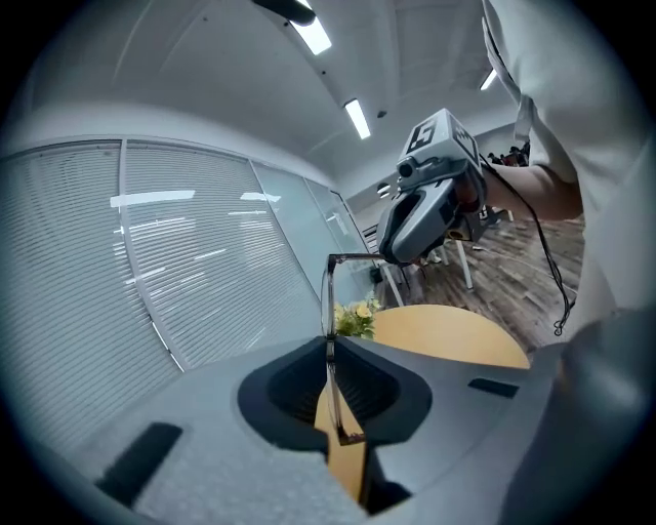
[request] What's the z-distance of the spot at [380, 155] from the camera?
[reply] 331.5 cm
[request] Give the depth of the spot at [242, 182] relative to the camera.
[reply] 115.1 cm
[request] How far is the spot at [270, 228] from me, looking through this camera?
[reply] 125.1 cm
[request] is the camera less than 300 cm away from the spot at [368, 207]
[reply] No
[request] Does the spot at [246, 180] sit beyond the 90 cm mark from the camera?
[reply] Yes
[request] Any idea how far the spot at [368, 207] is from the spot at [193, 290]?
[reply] 562.6 cm
